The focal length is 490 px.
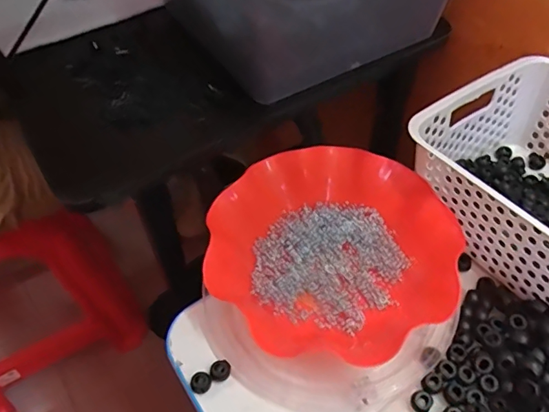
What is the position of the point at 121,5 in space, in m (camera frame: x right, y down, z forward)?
(-0.207, -0.271, 0.667)

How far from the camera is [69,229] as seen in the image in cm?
87.0

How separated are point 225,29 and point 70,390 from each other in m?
0.954

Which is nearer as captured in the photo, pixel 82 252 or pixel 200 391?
pixel 200 391

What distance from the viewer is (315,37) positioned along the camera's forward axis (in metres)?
0.487

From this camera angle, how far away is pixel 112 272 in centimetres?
104.1

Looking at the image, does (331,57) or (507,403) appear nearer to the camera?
(507,403)

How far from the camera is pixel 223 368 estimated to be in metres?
0.433

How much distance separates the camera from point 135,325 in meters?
1.127

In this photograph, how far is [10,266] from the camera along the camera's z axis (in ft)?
4.181

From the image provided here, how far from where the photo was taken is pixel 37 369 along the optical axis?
1036 millimetres

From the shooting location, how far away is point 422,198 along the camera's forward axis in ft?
1.557

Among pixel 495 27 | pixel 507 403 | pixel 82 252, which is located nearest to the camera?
pixel 507 403

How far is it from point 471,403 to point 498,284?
129 millimetres

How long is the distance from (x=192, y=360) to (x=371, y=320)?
0.547 ft

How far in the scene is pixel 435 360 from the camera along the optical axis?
1.384 feet

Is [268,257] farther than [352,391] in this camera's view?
Yes

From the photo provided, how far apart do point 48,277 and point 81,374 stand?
319mm

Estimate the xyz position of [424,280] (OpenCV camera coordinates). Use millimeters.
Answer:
(137, 68, 453)

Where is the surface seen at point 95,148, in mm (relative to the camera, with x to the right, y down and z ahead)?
(-194, -63, 535)

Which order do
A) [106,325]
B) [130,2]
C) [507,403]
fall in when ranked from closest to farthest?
[507,403]
[130,2]
[106,325]

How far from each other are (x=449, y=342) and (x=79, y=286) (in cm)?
78.1

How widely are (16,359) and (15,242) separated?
0.325m
